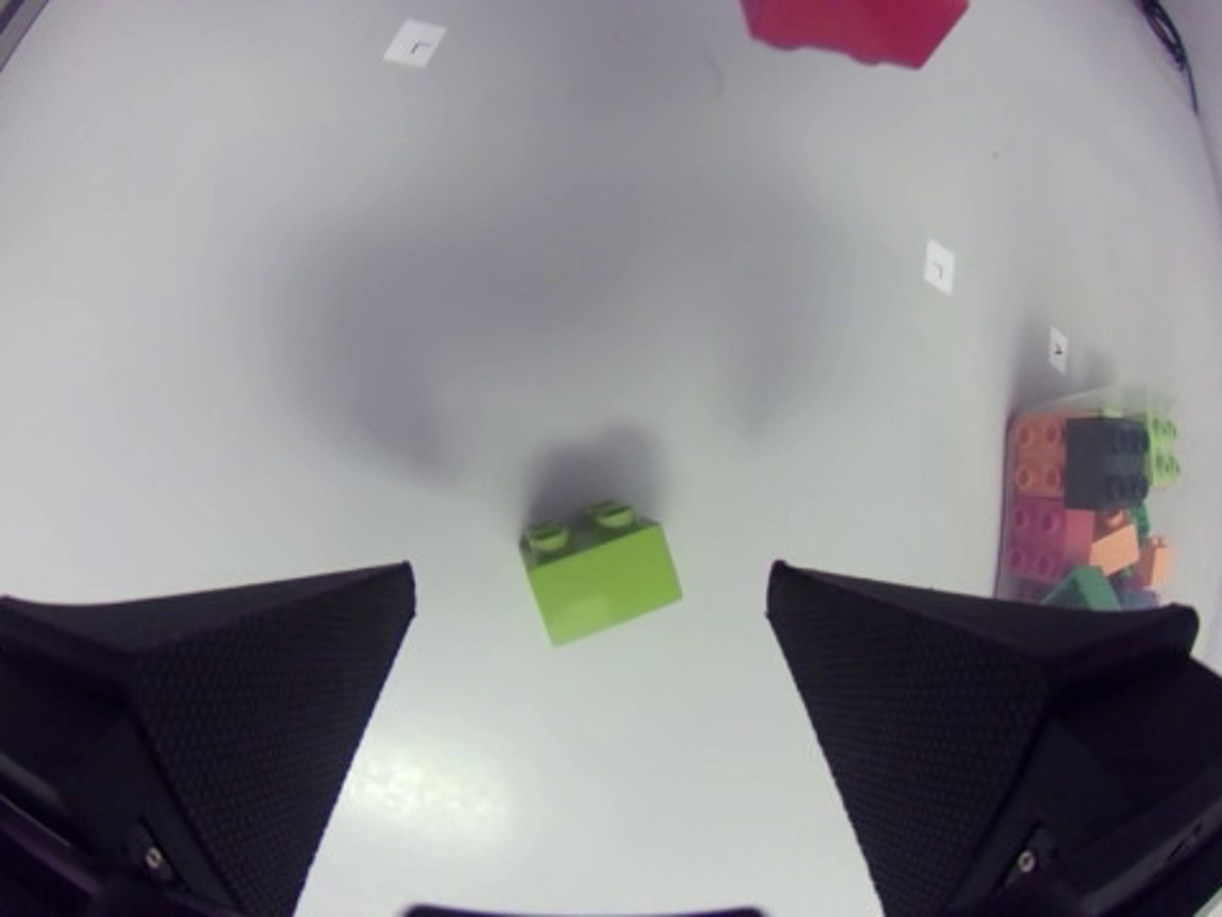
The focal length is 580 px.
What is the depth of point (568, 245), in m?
0.16
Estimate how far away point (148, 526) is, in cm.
13.0
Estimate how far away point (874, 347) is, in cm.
17.6
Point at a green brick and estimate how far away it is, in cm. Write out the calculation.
Pixel: (599, 574)
Edge pixels: (534, 589), (666, 544)
Apparent span = √((666 − 534)² + (589 − 544)²) = 139 px
Actual span ≈ 3.1 cm
Depth = focal length × actual span / apparent span = 580 × 3.1 / 139 = 12.9 cm
